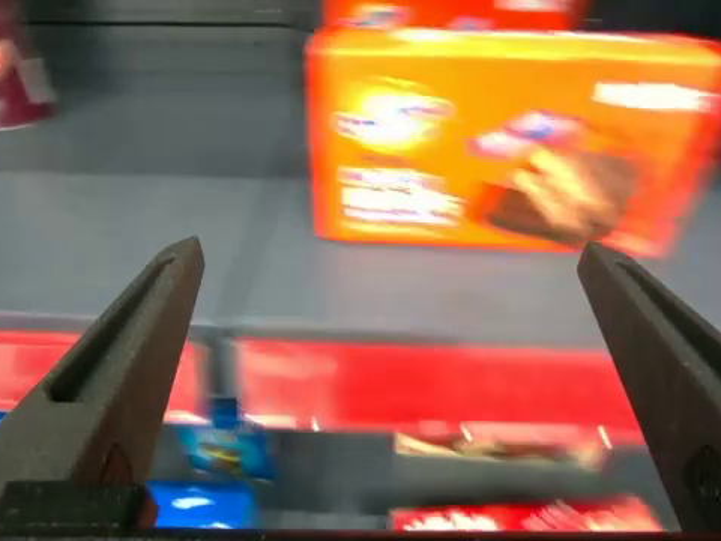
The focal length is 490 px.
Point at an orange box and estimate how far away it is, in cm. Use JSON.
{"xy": [506, 140], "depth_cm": 23.9}
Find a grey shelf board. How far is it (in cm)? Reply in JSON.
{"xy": [443, 295], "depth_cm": 24.6}
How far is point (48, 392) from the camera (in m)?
0.076
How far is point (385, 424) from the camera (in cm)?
23.8
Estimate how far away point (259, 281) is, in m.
0.253
